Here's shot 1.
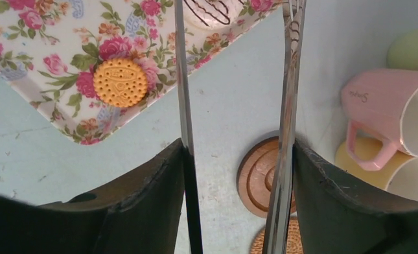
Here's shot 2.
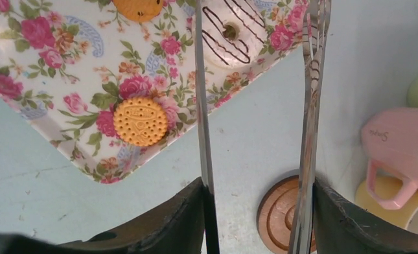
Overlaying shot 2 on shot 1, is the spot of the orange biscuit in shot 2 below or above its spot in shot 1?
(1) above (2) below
2
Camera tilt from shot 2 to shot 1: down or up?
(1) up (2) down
2
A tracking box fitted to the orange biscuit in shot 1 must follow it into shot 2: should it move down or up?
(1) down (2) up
1
